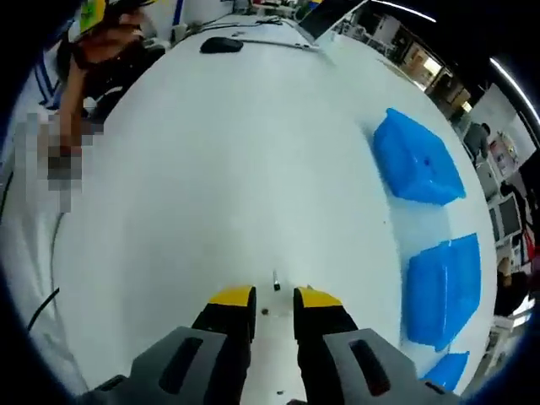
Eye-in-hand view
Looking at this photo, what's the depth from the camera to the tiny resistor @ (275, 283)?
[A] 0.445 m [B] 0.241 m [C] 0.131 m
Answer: [C]
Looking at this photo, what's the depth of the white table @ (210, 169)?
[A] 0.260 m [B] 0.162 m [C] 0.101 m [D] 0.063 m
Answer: [B]
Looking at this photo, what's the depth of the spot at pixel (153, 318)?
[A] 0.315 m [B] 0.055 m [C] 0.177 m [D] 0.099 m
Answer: [D]
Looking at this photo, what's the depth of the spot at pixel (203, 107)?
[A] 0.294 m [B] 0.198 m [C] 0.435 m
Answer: [B]
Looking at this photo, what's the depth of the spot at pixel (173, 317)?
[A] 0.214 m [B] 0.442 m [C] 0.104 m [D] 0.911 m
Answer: [C]
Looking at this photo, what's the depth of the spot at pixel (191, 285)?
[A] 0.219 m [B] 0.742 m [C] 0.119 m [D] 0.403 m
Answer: [C]
